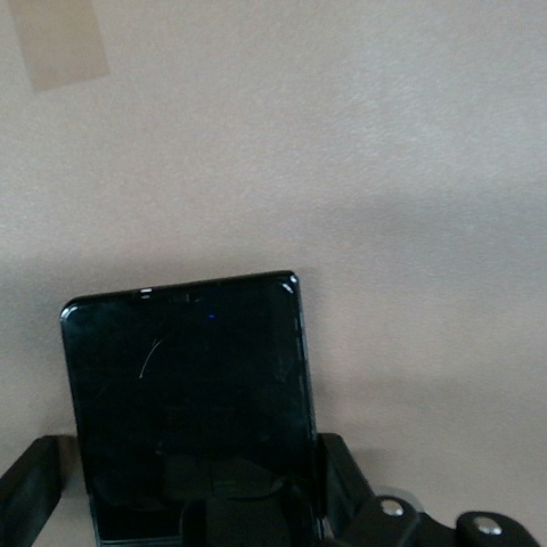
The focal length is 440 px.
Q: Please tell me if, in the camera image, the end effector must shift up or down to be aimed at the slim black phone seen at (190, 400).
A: up
